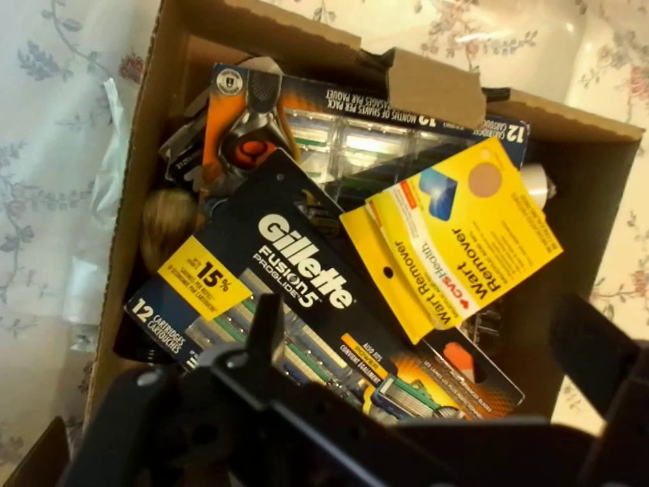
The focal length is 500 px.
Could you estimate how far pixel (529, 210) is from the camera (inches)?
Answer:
Pixel (529, 210) sits about 11 inches away.
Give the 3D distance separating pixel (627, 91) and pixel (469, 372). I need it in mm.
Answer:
They're about 269 millimeters apart.
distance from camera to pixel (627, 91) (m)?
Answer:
Roughly 0.39 meters.
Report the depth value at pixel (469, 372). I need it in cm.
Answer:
Roughly 29 centimeters from the viewpoint.
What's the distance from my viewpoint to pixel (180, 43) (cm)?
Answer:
Its depth is about 30 centimeters.
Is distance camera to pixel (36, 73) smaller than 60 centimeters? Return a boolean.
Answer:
true
